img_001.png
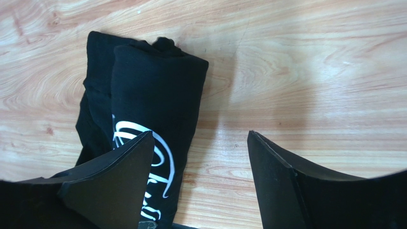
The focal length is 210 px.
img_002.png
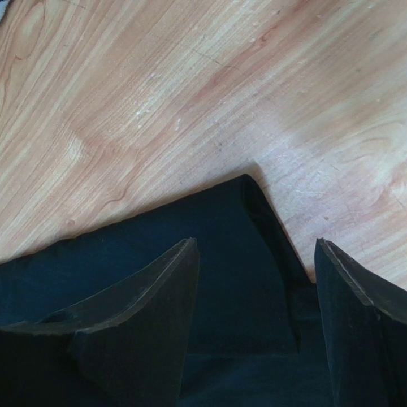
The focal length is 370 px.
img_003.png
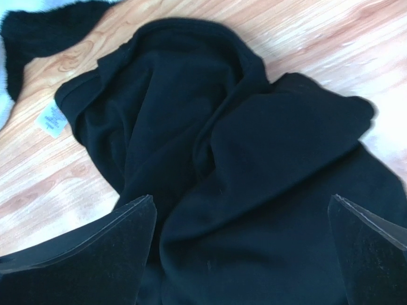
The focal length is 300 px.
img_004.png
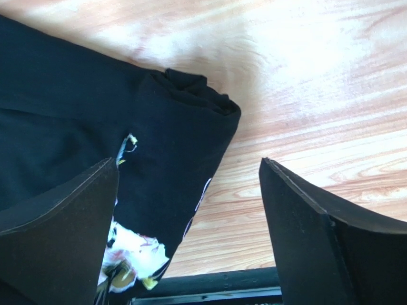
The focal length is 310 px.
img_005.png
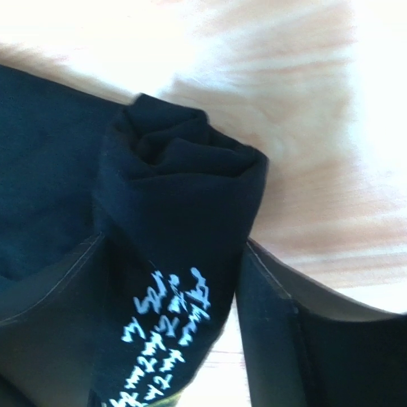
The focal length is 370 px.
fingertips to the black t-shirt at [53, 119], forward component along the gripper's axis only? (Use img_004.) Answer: 89 millimeters.
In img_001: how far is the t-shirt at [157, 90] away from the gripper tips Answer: 51 millimeters.
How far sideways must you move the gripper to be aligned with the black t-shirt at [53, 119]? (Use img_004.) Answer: 113 millimeters left.
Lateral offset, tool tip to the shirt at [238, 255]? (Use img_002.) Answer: 11 millimeters left.
